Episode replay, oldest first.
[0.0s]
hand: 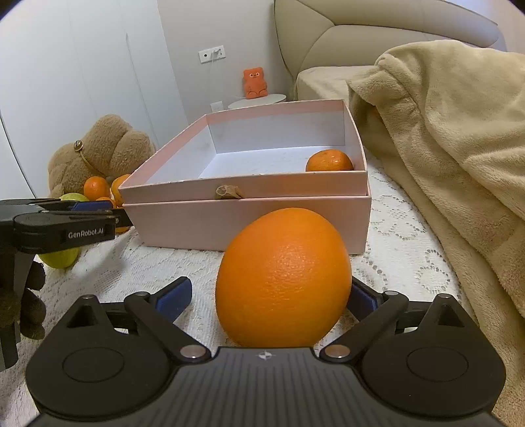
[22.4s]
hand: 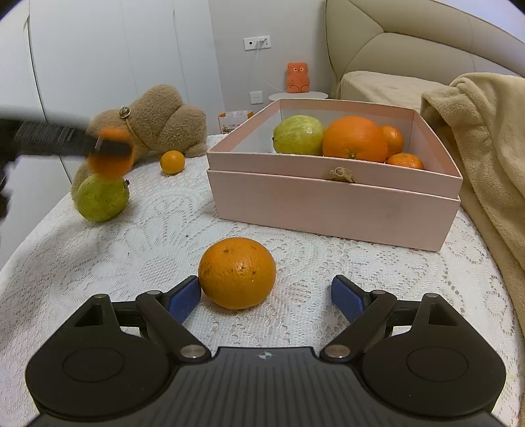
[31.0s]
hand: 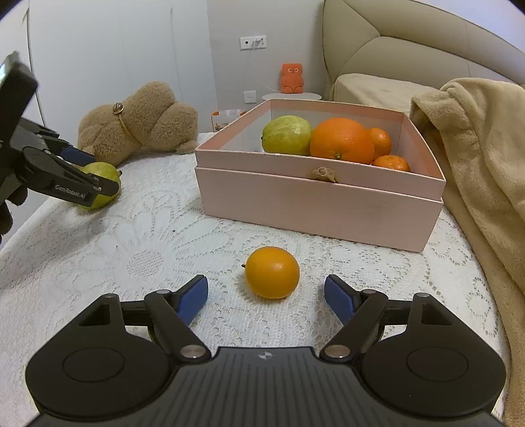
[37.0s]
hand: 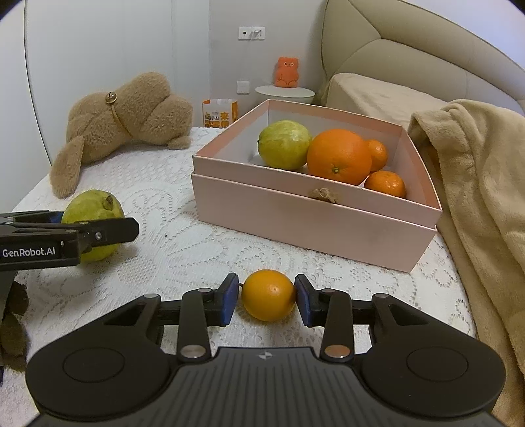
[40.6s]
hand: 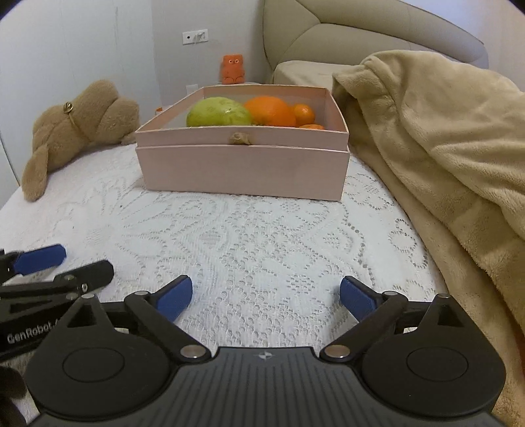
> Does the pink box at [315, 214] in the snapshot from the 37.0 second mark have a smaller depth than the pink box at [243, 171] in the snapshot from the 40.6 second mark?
Yes
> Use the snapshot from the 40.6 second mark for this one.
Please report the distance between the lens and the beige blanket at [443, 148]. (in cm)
16.9 cm
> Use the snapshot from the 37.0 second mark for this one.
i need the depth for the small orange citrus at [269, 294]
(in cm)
12.7 cm
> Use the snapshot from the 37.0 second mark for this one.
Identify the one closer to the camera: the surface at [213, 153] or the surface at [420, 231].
The surface at [420, 231]
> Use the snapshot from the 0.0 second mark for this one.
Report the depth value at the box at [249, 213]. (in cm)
15.1 cm
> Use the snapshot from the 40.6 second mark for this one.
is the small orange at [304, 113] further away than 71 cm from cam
No
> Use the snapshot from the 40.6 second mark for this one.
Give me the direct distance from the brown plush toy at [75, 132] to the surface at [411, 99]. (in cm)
47.6 cm
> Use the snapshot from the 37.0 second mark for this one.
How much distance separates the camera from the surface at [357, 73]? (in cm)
107.6 cm
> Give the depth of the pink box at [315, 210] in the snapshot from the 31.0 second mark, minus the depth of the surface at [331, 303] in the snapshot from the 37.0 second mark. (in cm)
10.0 cm
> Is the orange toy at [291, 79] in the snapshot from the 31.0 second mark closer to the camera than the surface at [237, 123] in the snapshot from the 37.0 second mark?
No
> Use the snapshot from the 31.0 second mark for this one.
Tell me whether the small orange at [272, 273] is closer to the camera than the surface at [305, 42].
Yes
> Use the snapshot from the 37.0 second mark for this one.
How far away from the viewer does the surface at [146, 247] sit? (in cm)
19.8 cm
